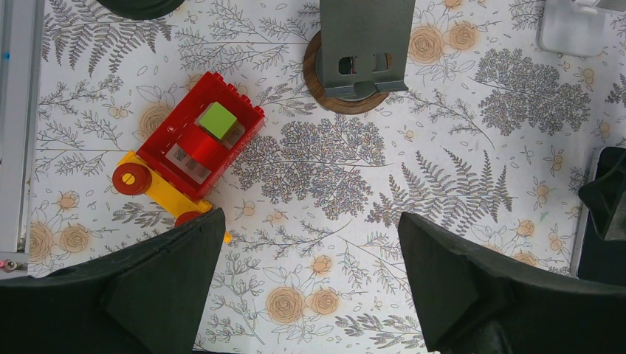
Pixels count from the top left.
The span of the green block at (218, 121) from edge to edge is twenty-seven millimetres.
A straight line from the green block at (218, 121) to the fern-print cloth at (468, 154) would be two hundred fifty-two millimetres long.
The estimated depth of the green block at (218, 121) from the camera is two hundred eighty-seven millimetres.
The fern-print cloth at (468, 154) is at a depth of three hundred twenty-nine millimetres.
